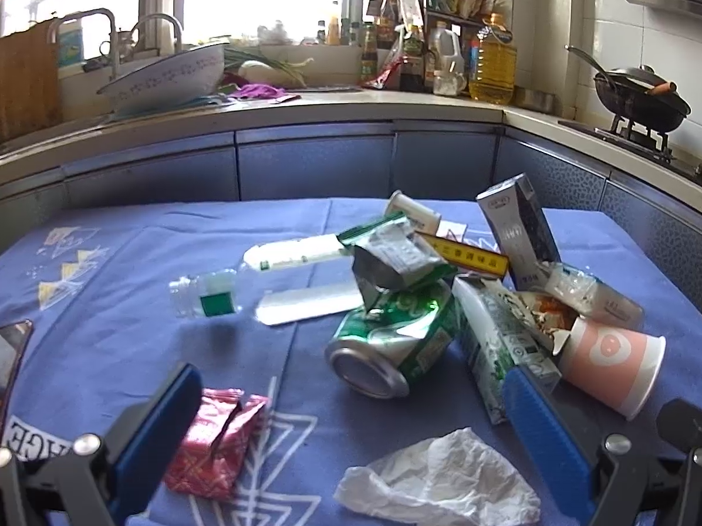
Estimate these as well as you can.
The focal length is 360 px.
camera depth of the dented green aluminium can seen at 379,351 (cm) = 22.1
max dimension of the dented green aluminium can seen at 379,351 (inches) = 4.1
